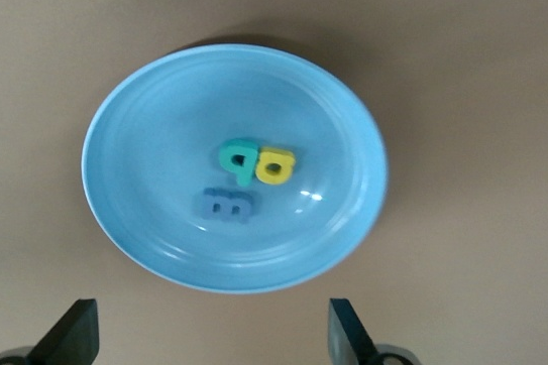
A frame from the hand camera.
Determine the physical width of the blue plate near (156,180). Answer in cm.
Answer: It measures about 19.1cm.
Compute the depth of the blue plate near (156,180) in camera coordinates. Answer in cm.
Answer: The depth is 27.4cm.
